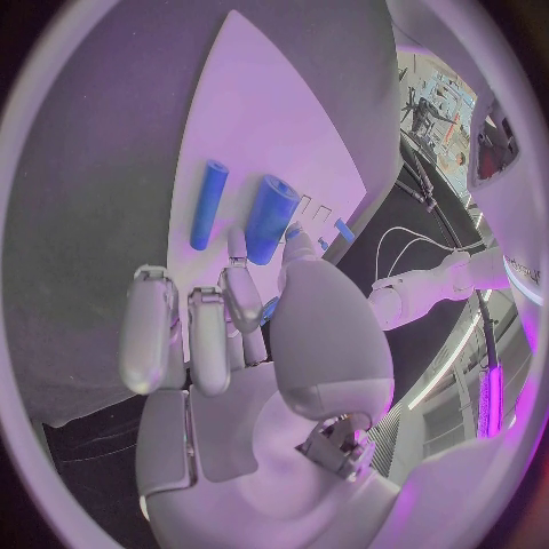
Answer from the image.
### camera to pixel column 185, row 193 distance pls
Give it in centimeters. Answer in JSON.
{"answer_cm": 8.6}

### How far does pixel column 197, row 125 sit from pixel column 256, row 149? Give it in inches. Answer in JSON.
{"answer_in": 1.8}

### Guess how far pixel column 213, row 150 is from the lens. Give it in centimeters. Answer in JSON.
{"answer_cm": 7.8}

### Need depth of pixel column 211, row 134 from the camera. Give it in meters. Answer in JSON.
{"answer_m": 0.071}

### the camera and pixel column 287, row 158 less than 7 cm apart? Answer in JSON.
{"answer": false}

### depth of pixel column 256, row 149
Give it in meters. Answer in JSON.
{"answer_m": 0.096}

